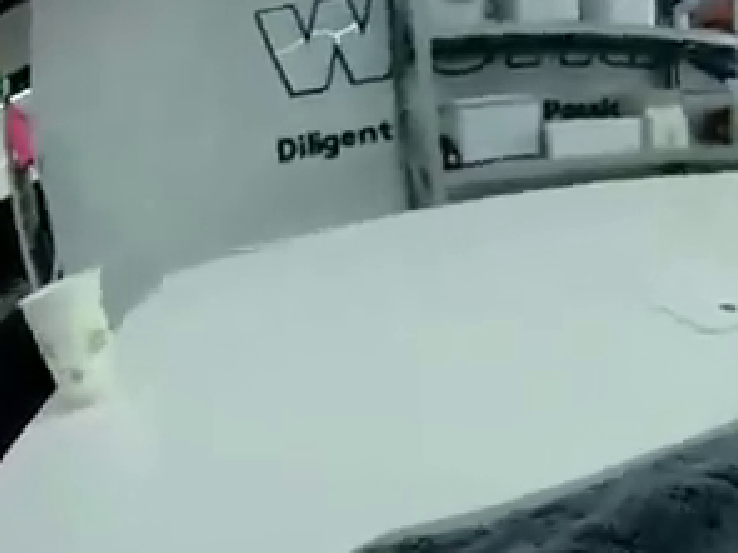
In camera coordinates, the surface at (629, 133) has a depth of 221 cm.
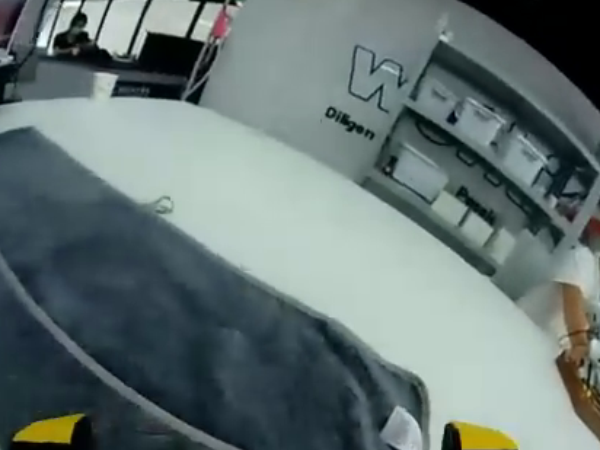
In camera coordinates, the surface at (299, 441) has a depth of 16 cm.
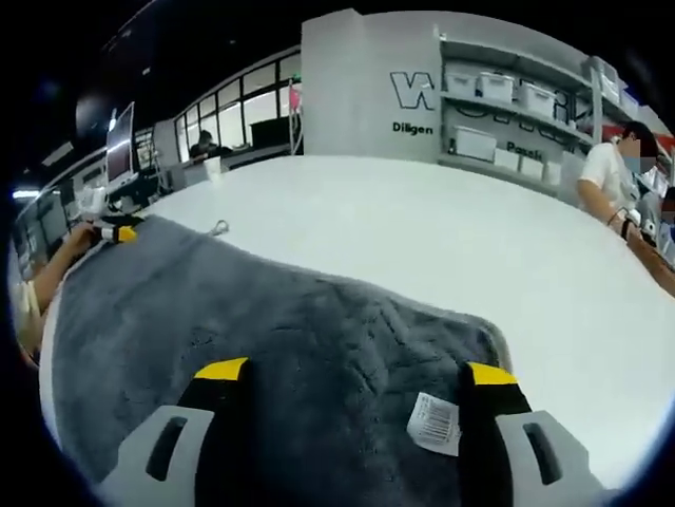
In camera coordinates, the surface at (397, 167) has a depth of 66 cm.
